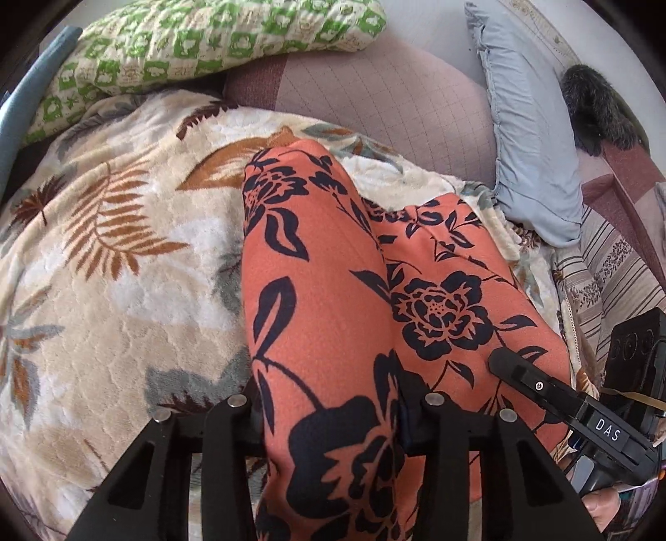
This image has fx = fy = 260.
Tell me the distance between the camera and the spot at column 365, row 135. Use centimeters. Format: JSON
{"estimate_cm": 38.9}
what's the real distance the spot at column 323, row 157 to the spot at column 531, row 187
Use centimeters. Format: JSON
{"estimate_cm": 40.4}
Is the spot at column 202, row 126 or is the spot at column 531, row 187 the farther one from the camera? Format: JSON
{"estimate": "spot at column 531, row 187"}
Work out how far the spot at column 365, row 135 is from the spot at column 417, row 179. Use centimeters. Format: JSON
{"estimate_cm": 12.8}
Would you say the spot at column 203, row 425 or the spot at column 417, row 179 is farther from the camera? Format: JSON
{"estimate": "spot at column 417, row 179"}
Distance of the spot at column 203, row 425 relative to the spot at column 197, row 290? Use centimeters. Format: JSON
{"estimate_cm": 14.6}
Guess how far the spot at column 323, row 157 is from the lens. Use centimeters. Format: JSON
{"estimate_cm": 17.1}
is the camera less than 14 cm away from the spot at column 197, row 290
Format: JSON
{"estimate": false}
